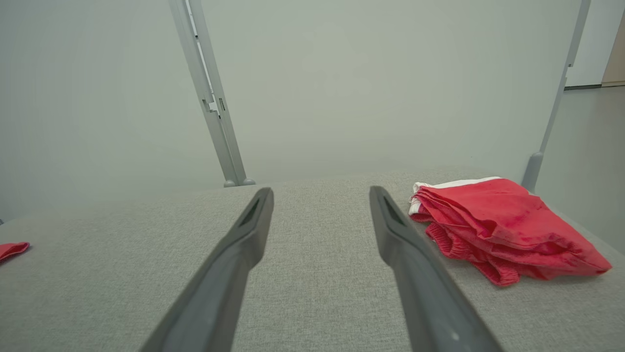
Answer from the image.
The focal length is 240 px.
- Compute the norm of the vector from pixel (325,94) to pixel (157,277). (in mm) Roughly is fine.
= 578
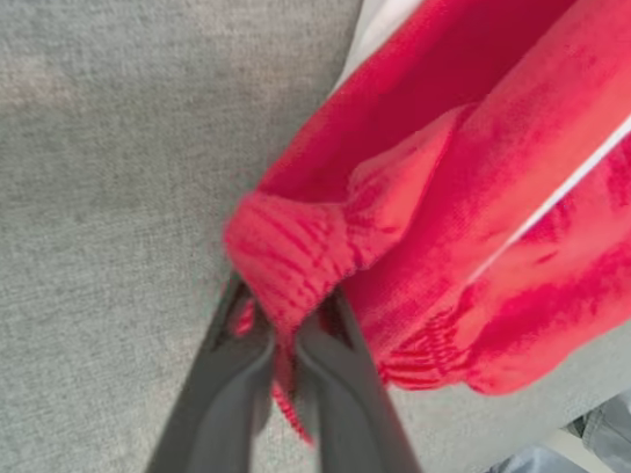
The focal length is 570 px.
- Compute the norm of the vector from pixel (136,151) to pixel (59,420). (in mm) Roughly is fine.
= 79
